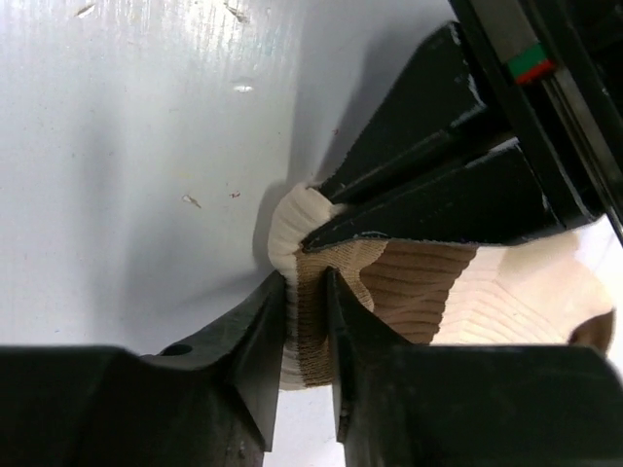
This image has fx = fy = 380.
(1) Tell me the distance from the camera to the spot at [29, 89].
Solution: Estimated at 99 millimetres.
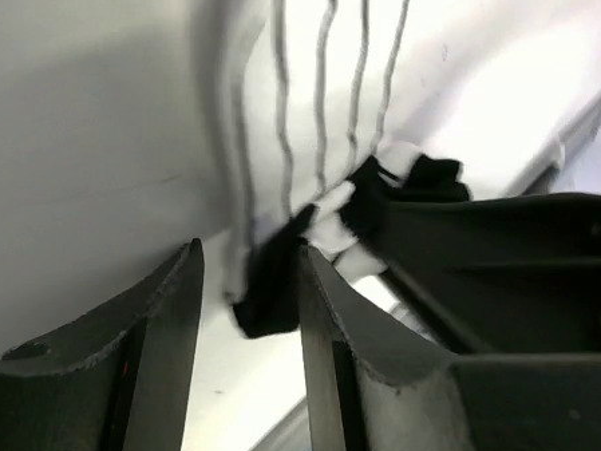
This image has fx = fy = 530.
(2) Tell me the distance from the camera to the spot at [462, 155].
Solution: Estimated at 310 millimetres.
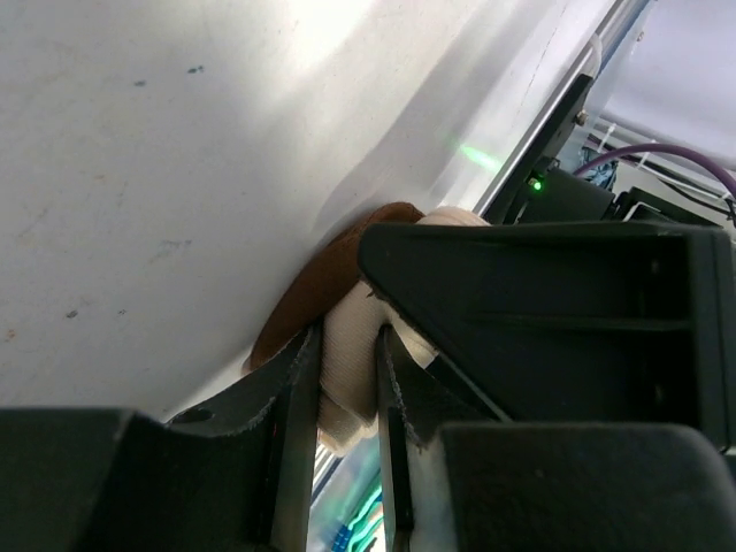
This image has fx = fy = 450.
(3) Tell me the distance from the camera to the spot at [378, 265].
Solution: Estimated at 119 millimetres.
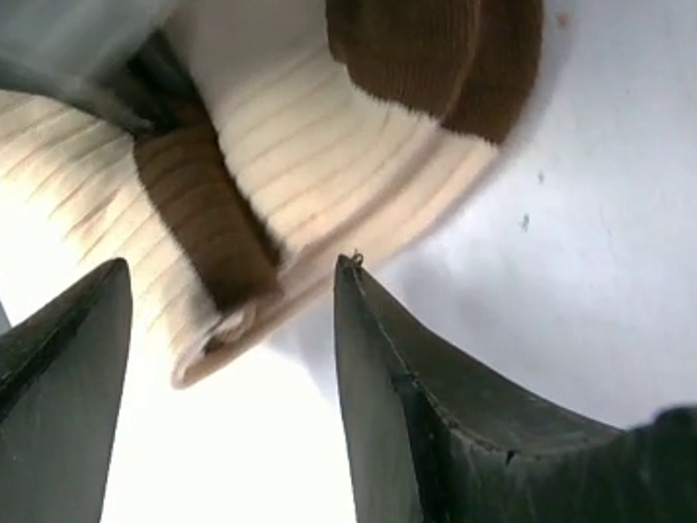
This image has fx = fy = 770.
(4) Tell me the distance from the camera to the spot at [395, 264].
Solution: Estimated at 177 millimetres.
